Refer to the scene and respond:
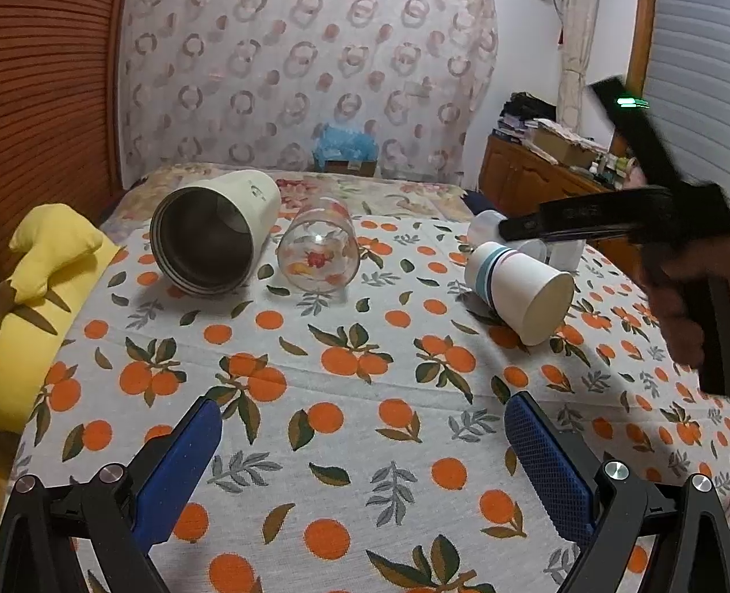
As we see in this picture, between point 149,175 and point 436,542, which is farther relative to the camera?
point 149,175

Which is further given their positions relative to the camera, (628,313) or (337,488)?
(628,313)

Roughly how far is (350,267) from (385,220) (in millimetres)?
170

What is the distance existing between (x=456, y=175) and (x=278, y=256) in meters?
2.23

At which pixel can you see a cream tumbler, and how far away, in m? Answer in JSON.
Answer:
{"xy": [215, 240], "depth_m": 0.323}

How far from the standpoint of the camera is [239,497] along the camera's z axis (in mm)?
147

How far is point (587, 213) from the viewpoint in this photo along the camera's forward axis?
6.78 inches

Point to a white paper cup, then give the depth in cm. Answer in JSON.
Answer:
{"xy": [519, 293], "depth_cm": 25.4}

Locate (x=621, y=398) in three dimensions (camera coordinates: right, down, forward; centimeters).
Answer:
(22.0, 8.7, 23.6)

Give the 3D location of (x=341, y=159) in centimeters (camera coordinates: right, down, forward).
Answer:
(-13.4, -79.8, 195.7)

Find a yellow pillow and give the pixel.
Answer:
(26, 309)

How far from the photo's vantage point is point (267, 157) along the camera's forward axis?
200.7cm

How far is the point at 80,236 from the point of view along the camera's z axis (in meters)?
0.41

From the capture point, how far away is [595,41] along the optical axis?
147.0 cm

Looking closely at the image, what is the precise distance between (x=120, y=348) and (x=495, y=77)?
2.53 meters

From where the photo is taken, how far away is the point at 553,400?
22.9cm

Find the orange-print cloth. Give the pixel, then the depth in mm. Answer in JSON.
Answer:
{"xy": [342, 425], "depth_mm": 195}

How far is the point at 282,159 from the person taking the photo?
2035mm

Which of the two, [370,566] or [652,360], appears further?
[652,360]

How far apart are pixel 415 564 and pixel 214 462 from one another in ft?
0.37

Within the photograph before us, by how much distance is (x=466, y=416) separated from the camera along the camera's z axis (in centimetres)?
21.2

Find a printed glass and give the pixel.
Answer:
(318, 252)
